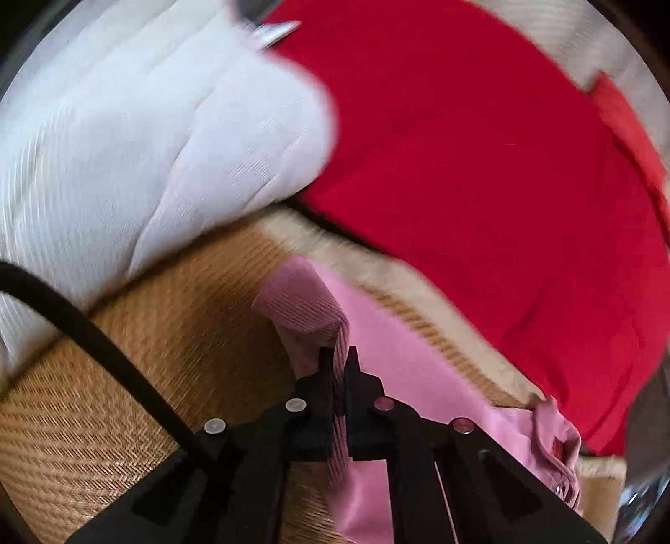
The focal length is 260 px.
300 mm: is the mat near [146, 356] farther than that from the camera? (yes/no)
no

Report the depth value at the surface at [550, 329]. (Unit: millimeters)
295 mm

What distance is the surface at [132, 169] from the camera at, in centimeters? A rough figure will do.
10 cm

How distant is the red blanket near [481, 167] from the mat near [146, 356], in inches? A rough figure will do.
15 in

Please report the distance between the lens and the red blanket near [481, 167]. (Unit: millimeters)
263 mm

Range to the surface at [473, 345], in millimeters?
280 mm

